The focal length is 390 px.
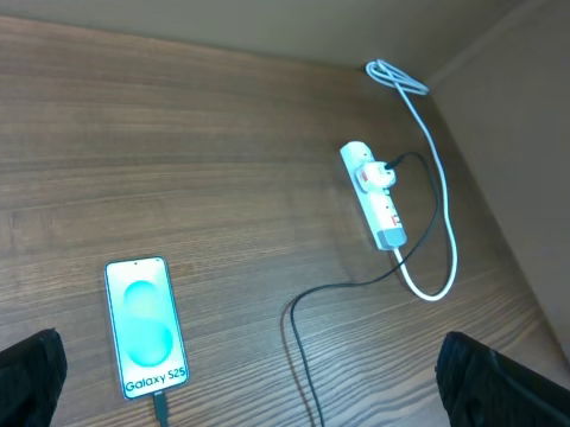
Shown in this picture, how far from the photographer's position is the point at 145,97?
0.54m

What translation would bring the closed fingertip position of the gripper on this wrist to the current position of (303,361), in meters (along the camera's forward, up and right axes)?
(0.412, -0.160, 0.031)

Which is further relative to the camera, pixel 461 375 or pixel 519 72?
pixel 519 72

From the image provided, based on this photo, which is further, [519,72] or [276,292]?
[519,72]

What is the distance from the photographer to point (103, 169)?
465 mm

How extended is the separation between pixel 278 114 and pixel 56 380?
2.062 feet

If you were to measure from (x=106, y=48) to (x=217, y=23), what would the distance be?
184 mm

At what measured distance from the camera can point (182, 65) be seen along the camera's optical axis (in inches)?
23.75

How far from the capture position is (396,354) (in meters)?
0.60

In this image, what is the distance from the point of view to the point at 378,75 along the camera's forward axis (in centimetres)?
89.3

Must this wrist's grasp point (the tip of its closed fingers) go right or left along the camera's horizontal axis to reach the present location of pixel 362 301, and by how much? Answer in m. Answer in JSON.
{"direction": "right", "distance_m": 0.127}

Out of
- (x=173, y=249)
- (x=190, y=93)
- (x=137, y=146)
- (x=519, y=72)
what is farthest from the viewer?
(x=519, y=72)

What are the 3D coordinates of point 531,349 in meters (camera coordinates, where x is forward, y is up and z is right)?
(0.796, -0.271, 0.489)

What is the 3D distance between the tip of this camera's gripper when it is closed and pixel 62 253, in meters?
0.39

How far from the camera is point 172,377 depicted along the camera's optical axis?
40.6 cm

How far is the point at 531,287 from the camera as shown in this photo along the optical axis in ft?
2.93

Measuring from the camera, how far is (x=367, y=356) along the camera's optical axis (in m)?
0.57

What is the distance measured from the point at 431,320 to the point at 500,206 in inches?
15.97

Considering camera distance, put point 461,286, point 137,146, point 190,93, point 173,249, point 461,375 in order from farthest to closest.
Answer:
1. point 461,286
2. point 190,93
3. point 137,146
4. point 173,249
5. point 461,375

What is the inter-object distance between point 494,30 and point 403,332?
0.72 m

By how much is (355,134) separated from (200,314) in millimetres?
487

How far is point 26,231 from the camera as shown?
1.276 ft

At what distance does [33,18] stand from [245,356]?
52.7 cm

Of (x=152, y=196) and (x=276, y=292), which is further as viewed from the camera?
(x=276, y=292)

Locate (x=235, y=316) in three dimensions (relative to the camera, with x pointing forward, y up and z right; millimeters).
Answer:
(481, -129, -63)

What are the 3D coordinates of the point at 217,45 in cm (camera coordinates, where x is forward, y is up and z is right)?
(66.4, 29.3, -11.8)

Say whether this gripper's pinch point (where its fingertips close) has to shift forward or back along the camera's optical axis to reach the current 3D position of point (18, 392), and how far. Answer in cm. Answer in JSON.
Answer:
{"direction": "back", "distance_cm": 2.2}
